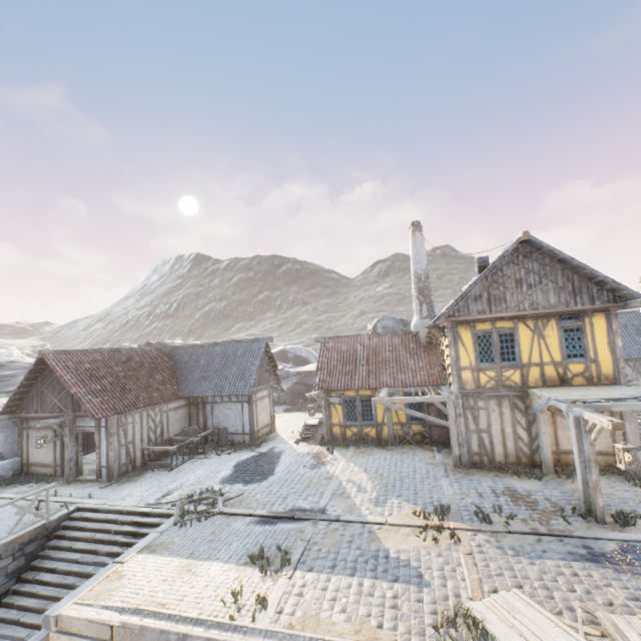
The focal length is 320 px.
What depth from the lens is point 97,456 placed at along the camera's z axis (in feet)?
47.1

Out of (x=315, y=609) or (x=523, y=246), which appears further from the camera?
(x=523, y=246)

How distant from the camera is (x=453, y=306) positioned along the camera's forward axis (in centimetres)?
1301

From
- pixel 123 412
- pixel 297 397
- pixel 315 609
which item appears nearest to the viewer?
pixel 315 609

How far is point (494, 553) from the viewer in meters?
7.75

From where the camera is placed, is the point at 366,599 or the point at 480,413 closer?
the point at 366,599

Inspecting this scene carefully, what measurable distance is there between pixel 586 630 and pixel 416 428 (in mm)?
10730

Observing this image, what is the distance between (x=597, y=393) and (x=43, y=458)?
2304 centimetres

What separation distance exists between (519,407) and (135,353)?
19918 millimetres

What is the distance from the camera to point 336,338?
19688mm

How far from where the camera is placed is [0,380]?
25312 mm

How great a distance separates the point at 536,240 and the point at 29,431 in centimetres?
2394

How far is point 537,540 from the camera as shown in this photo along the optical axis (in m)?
8.10

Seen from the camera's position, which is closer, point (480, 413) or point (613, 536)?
point (613, 536)

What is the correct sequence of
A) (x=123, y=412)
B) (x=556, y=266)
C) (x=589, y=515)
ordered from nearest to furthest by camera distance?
(x=589, y=515)
(x=556, y=266)
(x=123, y=412)

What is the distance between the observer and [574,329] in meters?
12.1

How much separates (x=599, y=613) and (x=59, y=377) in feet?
61.0

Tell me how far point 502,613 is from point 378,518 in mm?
4023

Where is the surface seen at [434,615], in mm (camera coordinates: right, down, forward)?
(2177, 5648, 6137)

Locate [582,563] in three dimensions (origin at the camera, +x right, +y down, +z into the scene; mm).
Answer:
(5883, 5456, 7199)

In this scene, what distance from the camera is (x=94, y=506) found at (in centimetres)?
1188

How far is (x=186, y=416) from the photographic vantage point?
19.0 metres

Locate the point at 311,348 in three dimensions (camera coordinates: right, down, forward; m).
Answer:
(-1.75, 5.67, 66.00)
